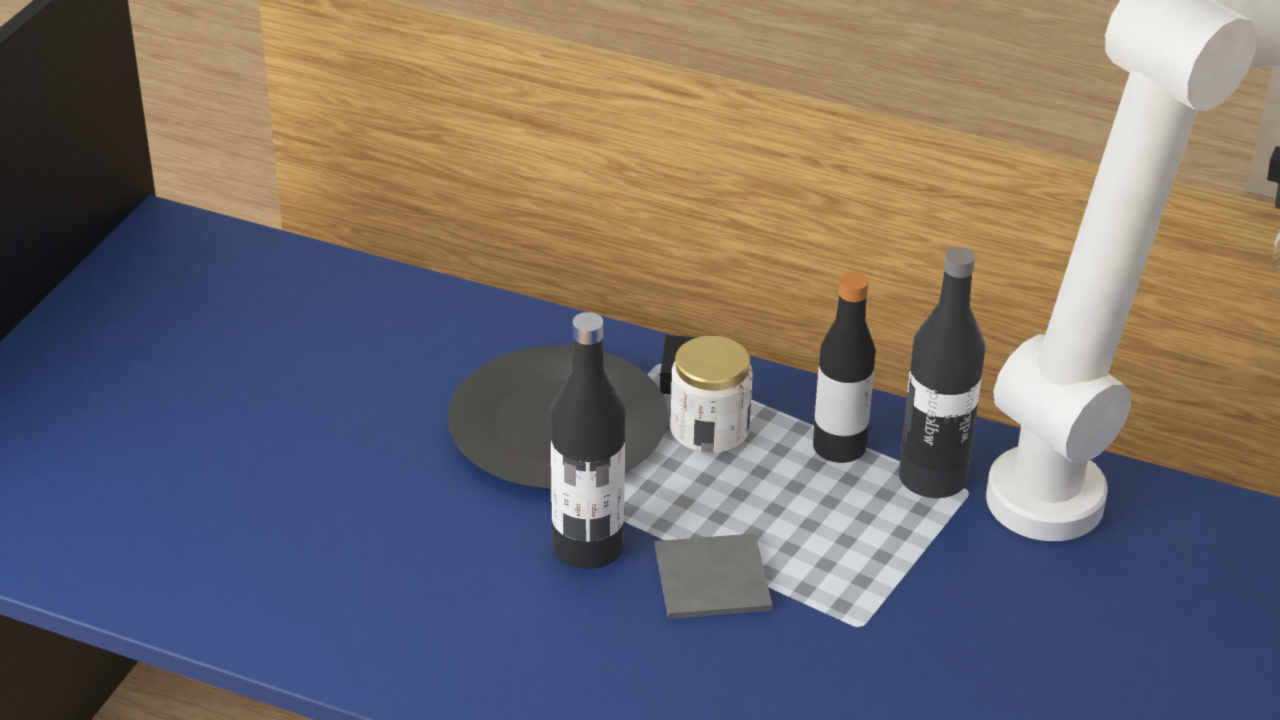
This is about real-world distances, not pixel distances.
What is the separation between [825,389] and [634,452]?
22.4cm

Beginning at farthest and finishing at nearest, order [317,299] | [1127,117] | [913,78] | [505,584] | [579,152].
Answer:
[913,78]
[579,152]
[317,299]
[505,584]
[1127,117]

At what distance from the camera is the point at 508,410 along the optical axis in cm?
264.4

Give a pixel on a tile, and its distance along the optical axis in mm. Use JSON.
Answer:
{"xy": [712, 576], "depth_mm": 2434}

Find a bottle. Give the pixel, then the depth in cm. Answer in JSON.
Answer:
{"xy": [845, 377], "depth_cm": 251.1}

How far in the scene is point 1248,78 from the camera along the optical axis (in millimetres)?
4501

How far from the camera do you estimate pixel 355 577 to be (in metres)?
2.438

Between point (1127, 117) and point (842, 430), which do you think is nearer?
point (1127, 117)

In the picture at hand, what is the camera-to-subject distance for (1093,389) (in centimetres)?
238.5

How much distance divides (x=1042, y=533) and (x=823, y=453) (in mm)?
261

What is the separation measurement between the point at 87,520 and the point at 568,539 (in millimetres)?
522

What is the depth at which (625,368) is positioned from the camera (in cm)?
269.1

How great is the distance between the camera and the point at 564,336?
2758 mm

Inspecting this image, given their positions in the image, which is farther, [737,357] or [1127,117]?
[737,357]

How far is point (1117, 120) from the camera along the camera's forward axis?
2.278m

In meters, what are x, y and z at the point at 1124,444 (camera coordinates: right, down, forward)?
(0.627, 0.109, 3.018)

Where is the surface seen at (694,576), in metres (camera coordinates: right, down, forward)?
(0.057, 0.226, 2.433)

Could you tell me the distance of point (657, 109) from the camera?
299.5 centimetres

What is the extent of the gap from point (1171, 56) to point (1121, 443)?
92.5cm
